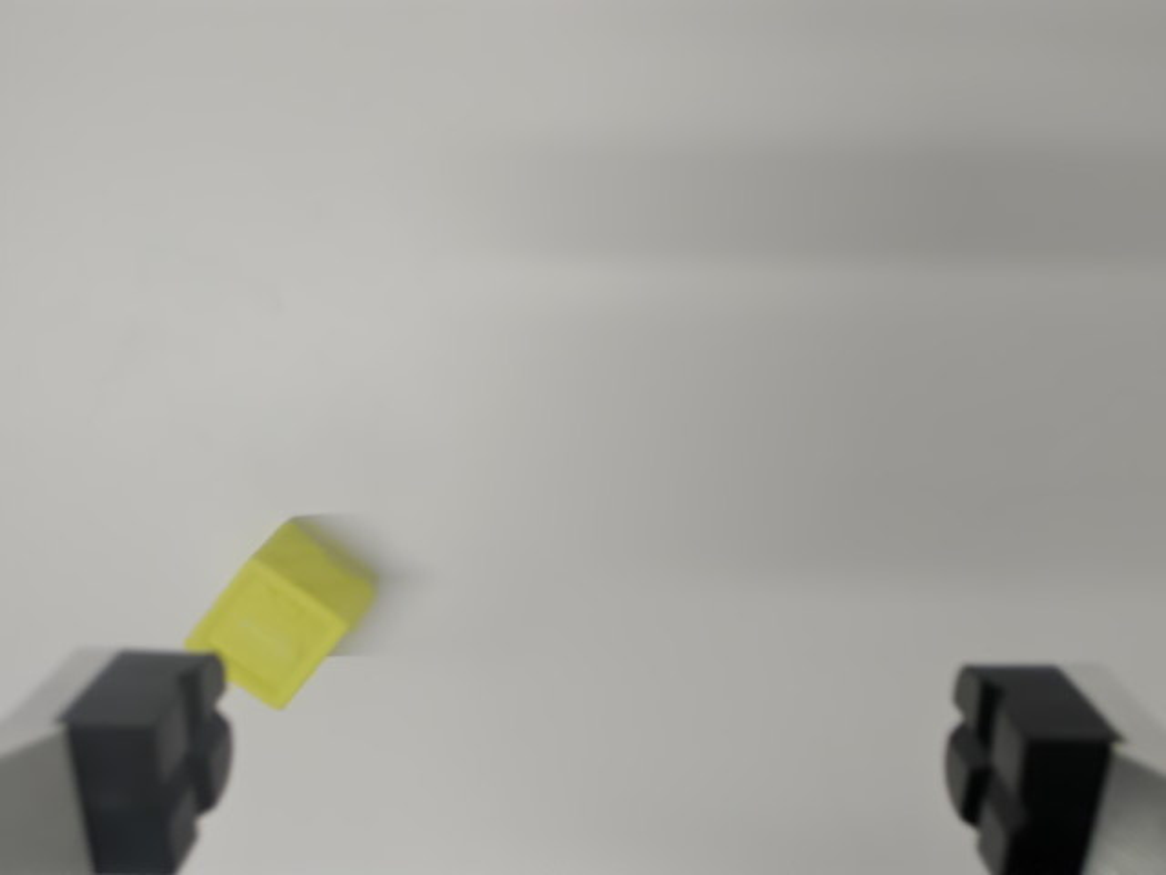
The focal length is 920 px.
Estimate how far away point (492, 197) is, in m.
0.43
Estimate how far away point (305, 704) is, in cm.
48.3
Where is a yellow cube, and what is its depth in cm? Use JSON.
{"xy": [283, 611], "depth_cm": 41.6}
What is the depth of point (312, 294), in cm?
43.7
